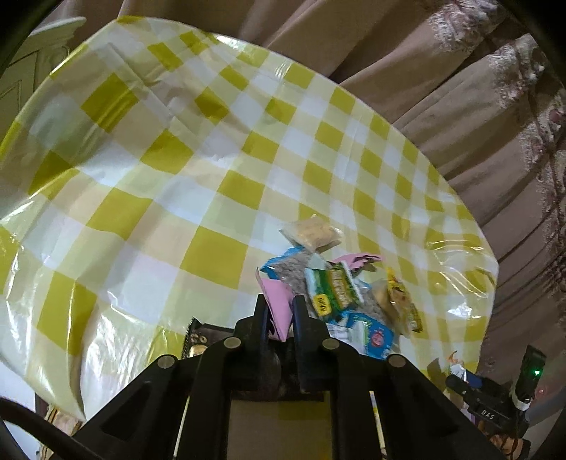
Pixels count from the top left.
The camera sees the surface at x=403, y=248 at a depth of 40.7 cm.
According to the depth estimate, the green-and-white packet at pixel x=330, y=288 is 20.2 cm from the camera.
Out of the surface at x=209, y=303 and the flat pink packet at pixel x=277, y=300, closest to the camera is the flat pink packet at pixel x=277, y=300.
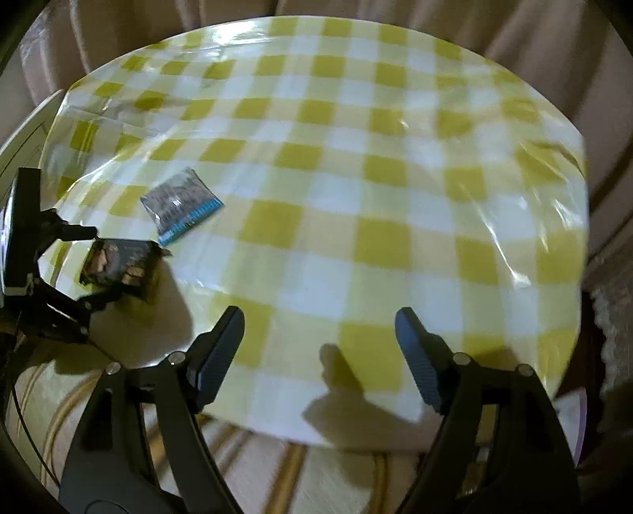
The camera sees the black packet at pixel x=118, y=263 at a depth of 19.6 cm.
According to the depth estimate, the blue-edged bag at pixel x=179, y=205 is 23.7 cm from the camera.
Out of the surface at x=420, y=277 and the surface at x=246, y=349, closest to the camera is the surface at x=246, y=349.
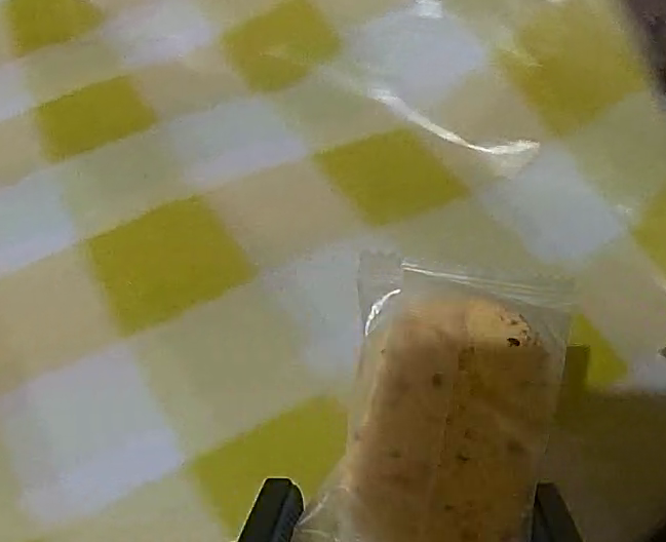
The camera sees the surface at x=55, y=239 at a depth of 25.3 cm.
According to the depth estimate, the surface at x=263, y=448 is 20.3 cm from the camera.
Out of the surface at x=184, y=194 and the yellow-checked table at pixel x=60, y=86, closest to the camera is the surface at x=184, y=194.
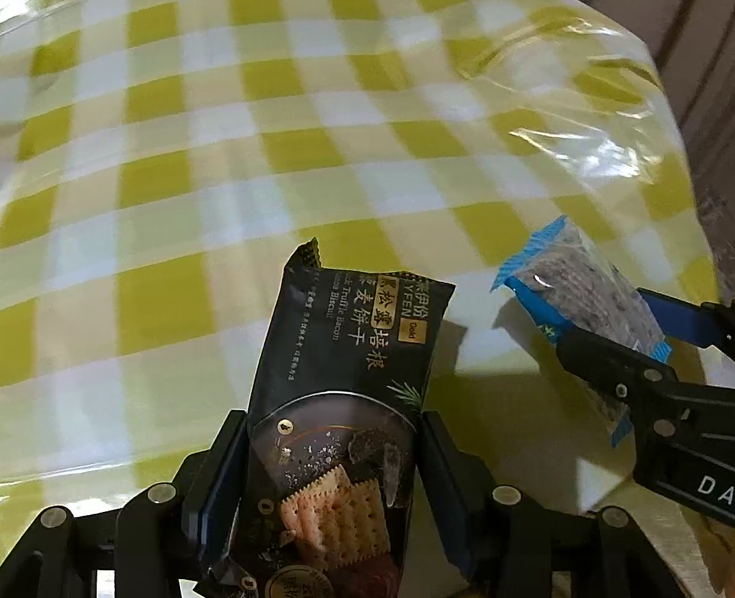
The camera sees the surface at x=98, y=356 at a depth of 16.4 cm.
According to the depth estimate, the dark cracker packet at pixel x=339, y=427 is 10.2 cm from the camera.
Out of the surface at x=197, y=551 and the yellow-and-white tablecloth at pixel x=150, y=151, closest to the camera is the surface at x=197, y=551.
